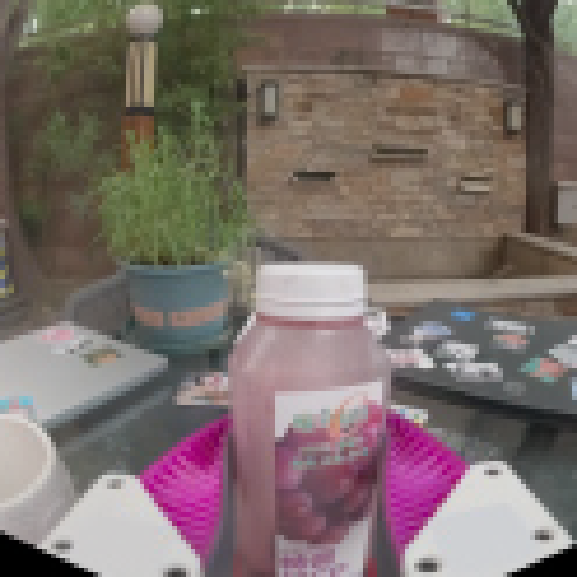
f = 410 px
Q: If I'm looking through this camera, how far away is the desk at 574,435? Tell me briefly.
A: The scene depth at the desk at 574,435 is 0.28 meters.
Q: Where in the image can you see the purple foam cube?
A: There isn't a purple foam cube in this view.
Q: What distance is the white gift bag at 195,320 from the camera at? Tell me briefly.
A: This photo doesn't show any white gift bag.
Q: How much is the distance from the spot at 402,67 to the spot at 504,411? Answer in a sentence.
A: The distance from the spot at 402,67 to the spot at 504,411 is 3.48 meters.
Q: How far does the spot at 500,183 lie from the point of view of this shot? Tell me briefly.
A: The scene depth at the spot at 500,183 is 3.38 meters.
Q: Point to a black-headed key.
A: I can't find the black-headed key in this picture.
